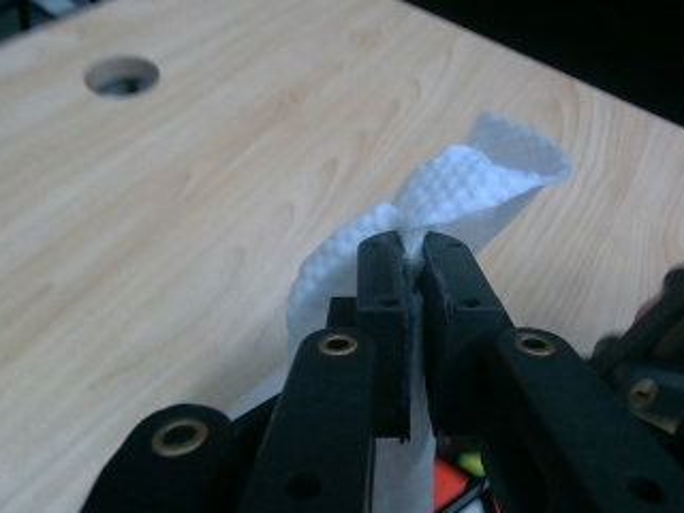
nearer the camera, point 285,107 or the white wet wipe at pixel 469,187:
The white wet wipe at pixel 469,187
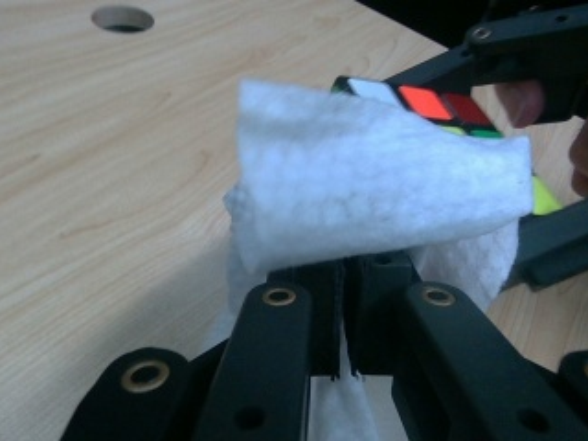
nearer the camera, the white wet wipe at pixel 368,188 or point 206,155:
The white wet wipe at pixel 368,188
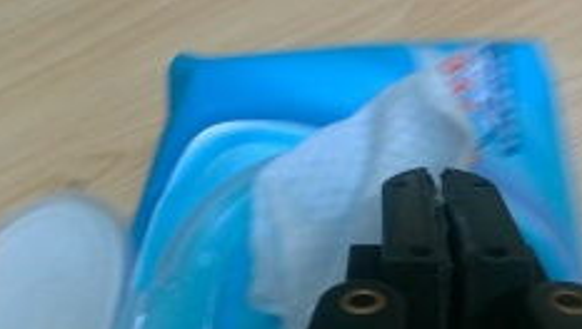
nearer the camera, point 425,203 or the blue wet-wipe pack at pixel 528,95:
Point 425,203
